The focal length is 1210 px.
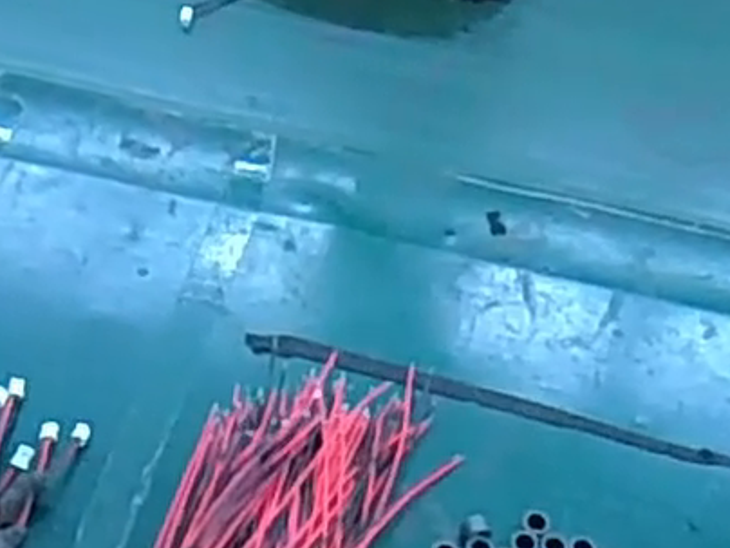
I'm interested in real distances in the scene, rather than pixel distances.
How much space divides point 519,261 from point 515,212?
0.102 feet

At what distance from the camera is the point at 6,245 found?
1.662 feet

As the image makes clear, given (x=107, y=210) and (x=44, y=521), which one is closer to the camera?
(x=44, y=521)

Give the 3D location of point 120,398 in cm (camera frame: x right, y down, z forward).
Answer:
(-9.2, 4.7, 45.8)

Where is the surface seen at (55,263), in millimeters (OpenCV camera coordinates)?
(-128, -4, 502)

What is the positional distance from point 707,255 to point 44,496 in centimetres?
30.2

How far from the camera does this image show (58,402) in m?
0.452

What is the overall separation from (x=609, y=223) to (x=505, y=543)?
18.3 cm

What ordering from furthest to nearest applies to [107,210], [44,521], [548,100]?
[548,100] → [107,210] → [44,521]

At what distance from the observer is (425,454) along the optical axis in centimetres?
45.0

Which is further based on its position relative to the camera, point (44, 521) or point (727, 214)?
point (727, 214)

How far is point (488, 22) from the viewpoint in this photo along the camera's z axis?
65.6 cm

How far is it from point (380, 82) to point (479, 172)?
7.9cm

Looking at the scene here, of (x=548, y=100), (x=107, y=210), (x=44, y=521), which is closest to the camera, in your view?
(x=44, y=521)

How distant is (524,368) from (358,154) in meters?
0.140

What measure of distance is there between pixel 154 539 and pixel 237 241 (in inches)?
5.73

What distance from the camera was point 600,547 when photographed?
1.417 ft

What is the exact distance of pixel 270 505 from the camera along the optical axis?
16.54 inches

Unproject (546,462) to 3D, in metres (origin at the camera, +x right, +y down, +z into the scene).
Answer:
(0.069, 0.071, 0.456)

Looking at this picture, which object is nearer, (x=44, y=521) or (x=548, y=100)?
(x=44, y=521)

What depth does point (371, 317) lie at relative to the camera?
496 millimetres

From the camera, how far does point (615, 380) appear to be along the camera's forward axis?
48.4 cm

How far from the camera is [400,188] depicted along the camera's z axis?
0.552 m
